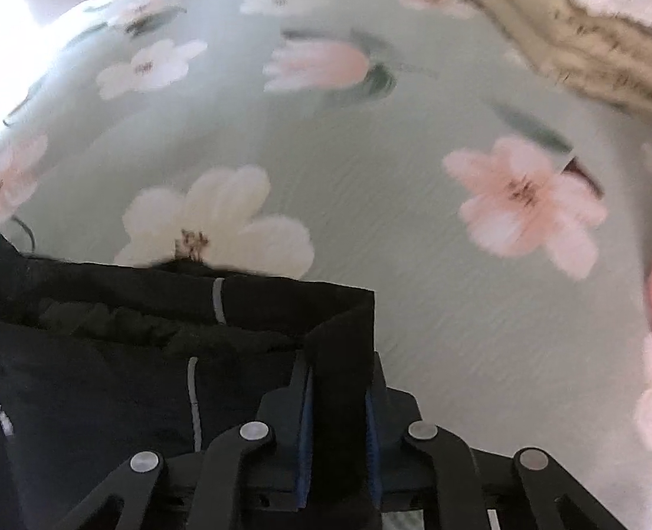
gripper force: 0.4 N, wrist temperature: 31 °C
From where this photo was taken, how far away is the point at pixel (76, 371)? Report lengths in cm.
22.8
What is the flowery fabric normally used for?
It is normally used to cover a bed.
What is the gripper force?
0.4 N
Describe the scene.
A gripper with dark fingers is holding the edge of a black fabric item with light grey stripes. Beneath it is a grey-green sheet printed with pink and cream flowers. Some folded beige fabric lies at the top right.
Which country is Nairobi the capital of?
Kenya
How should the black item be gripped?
Pinch its fabric edge firmly
